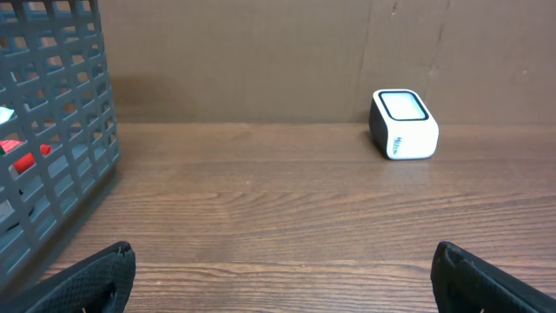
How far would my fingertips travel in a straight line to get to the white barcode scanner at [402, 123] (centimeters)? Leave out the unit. 42.2
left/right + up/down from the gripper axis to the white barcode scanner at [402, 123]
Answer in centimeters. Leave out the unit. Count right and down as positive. (20.0, 7.8)
